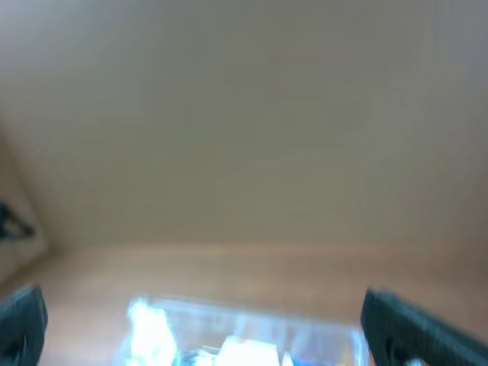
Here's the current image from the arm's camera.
Should the hand be moved left or right to match up with the container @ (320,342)?
right
To aim straight at the container, how far up or down in the gripper's own frame should the gripper travel in millimeters? Number only. Positive means up.
-323
Please report the distance between the lens and the container. Answer in millimeters. Number only.
458
